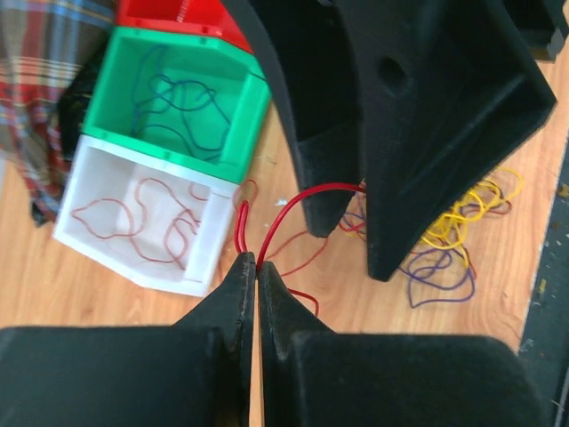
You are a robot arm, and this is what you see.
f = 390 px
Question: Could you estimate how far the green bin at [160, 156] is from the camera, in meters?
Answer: ~0.360 m

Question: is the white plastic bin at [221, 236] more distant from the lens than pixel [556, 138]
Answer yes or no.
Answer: yes

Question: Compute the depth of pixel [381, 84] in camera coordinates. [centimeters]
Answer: ~9.8 cm

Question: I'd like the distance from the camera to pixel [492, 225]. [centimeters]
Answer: ~32.6 cm

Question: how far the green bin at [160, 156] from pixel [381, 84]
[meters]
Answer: ~0.299 m

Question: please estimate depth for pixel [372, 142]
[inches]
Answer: ~4.4 in

